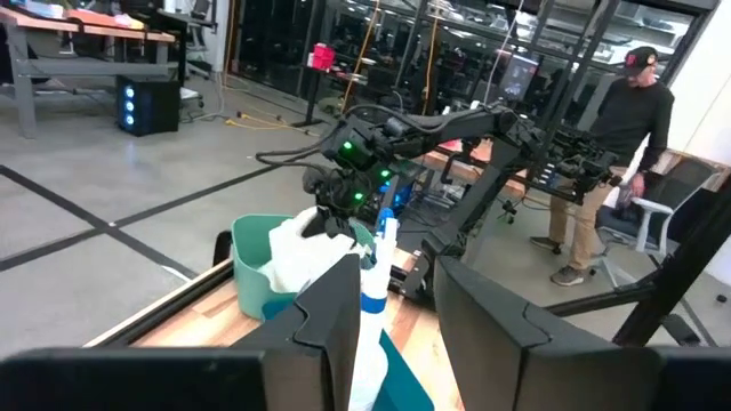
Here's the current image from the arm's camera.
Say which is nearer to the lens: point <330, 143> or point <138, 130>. point <330, 143>
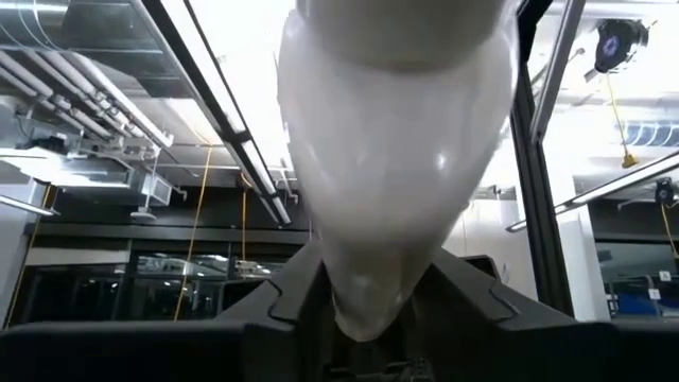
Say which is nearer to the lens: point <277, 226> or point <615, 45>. point <615, 45>
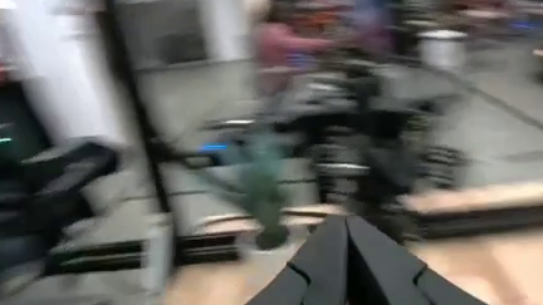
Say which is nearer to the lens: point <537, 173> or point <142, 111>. point <142, 111>
